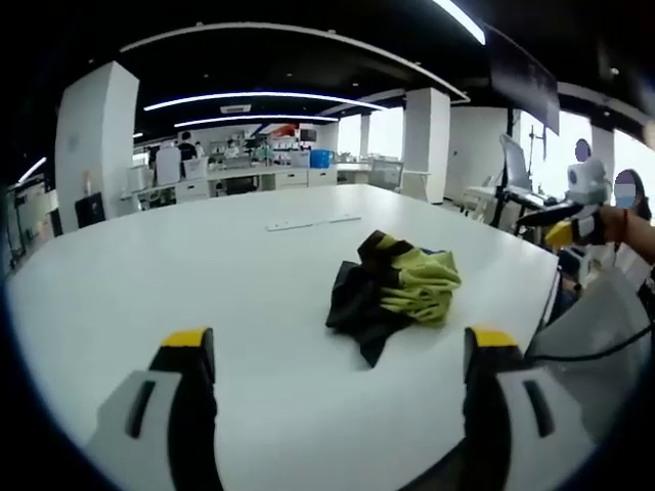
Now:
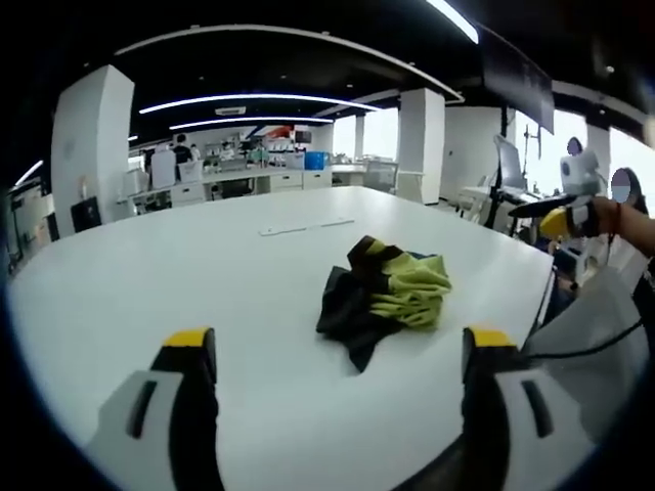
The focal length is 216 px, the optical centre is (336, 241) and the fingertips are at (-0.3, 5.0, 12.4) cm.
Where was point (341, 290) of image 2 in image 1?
[351, 283]
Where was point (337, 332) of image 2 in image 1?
[347, 326]
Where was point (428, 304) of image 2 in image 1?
[438, 299]
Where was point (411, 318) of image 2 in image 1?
[421, 313]
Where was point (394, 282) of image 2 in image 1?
[404, 277]
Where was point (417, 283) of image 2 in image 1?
[427, 278]
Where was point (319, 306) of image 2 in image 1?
[329, 300]
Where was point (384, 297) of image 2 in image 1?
[394, 291]
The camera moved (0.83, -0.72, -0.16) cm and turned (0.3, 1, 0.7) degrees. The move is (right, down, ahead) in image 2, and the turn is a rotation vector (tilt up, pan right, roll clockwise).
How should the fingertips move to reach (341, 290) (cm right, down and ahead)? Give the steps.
Same point in image 1: (351, 283)
Lens distortion: small
With the camera's turn undone = (351, 283) rotated by (-0.3, -1, -0.7) degrees = (348, 284)
Disparity in x = 348 − 341 = 7 px, too small to triangulate
Estimated depth ≈ 27.3 cm
Right of the camera ≈ 0.6 cm
Down from the camera ≈ 6.4 cm
Offset = (right, down, depth) − fingertips = (0.6, 6.4, 27.3) − (-0.3, 5.0, 12.4) = (0.9, 1.4, 14.9) cm
Is that point where the fingertips would close? no
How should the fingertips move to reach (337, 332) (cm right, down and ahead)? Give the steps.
Same point in image 1: (347, 326)
Lens distortion: small
With the camera's turn undone = (347, 326) rotated by (-0.3, -1, -0.7) degrees = (344, 327)
Disparity in x = 344 − 337 = 7 px, too small to triangulate
Estimated depth ≈ 25.1 cm
Right of the camera ≈ 0.1 cm
Down from the camera ≈ 11.4 cm
Offset = (right, down, depth) − fingertips = (0.1, 11.4, 25.1) − (-0.3, 5.0, 12.4) = (0.4, 6.4, 12.7) cm
Is that point where the fingertips would close? no
